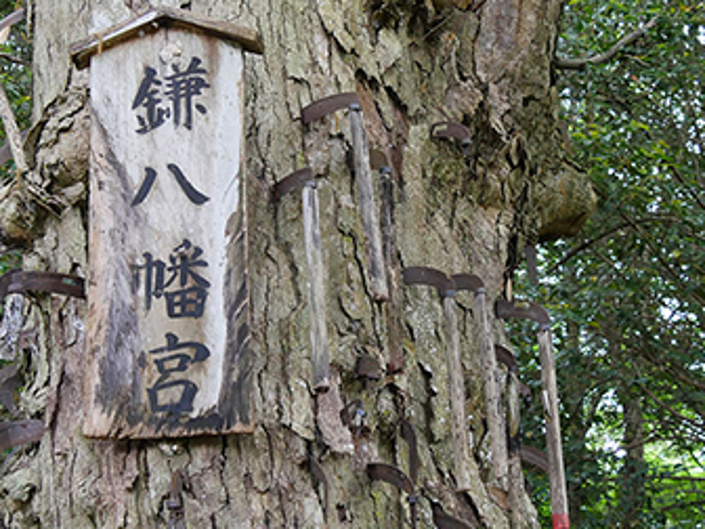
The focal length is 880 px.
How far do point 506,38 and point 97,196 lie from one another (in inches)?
54.6

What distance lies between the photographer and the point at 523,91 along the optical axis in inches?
96.8

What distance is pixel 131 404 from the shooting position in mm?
1392

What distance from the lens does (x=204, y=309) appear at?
143 cm

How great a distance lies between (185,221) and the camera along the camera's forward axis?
1481 millimetres

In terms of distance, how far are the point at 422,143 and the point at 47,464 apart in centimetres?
111

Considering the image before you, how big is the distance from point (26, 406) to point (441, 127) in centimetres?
114

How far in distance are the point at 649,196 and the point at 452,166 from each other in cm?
295

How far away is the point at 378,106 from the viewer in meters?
1.92

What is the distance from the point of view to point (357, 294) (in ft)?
5.41

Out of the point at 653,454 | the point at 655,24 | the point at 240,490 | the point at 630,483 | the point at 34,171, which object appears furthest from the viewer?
the point at 653,454

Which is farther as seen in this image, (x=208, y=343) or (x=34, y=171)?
(x=34, y=171)

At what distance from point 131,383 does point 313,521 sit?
370mm

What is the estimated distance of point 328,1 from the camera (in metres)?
1.85

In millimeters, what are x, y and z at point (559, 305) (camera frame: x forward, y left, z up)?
(4895, -1148, -228)

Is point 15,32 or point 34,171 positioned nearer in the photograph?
point 34,171

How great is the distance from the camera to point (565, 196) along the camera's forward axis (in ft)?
8.66

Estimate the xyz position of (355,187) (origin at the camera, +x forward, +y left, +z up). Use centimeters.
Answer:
(173, -1, 15)

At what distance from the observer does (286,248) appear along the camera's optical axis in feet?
5.25

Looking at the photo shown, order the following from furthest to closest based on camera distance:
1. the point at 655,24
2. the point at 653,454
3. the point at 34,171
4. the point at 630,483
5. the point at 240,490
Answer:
the point at 653,454, the point at 630,483, the point at 655,24, the point at 34,171, the point at 240,490

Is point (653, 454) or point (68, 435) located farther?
point (653, 454)

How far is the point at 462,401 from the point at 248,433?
0.55m

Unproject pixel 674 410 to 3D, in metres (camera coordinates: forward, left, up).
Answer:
(5.82, -2.12, -0.96)
